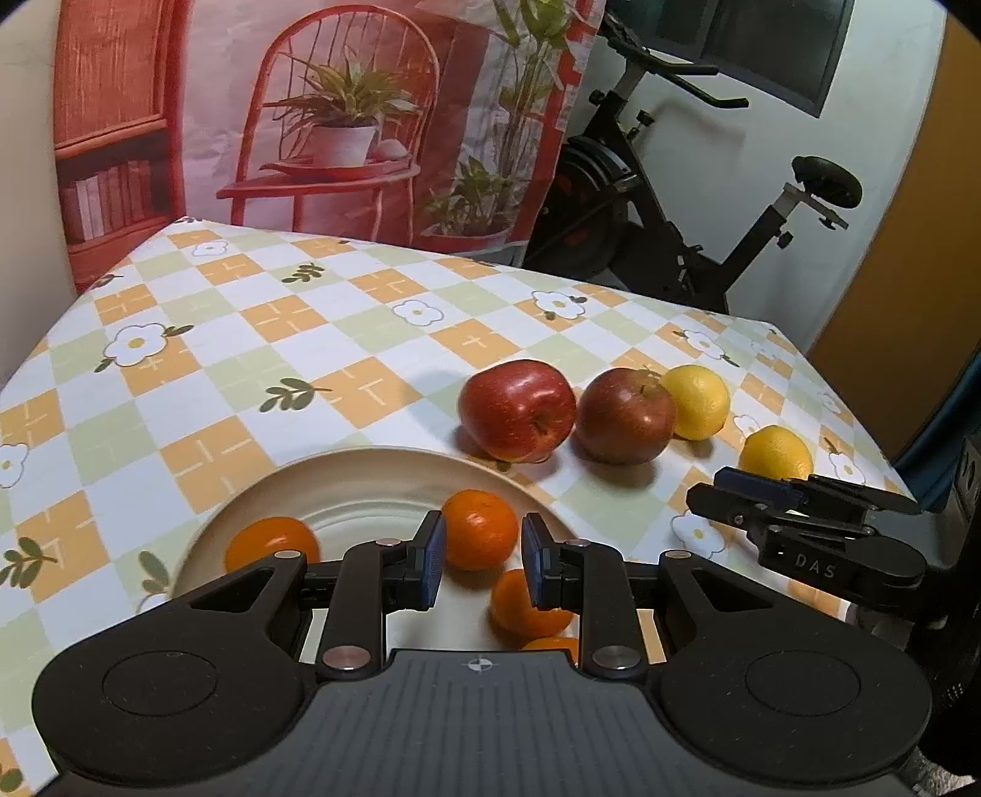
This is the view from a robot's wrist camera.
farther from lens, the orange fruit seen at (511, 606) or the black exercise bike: black exercise bike
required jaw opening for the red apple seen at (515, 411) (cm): 6.7
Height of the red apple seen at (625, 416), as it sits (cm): 5.5
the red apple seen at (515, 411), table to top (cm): 5.7
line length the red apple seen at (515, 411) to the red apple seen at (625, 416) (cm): 7.1
